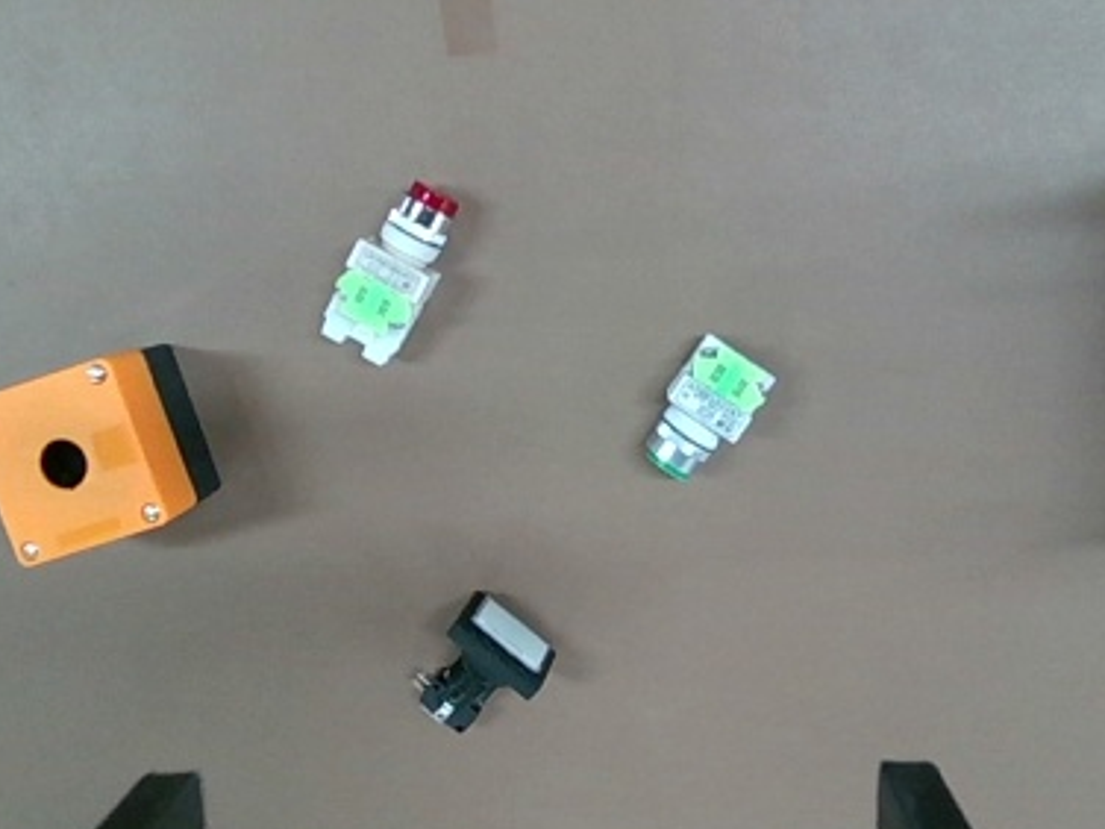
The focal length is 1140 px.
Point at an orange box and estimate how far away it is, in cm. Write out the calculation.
Position in the image: (92, 451)
Edges: (65, 369), (119, 537)
Apparent span = √((119 − 65)² + (537 − 369)²) = 176 px
True span ≈ 7.6 cm
Depth = focal length × true span ÷ apparent span = 1140 × 7.6 ÷ 176 = 49.2 cm
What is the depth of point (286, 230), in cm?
53.8
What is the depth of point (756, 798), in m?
0.57
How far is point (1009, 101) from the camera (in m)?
0.52
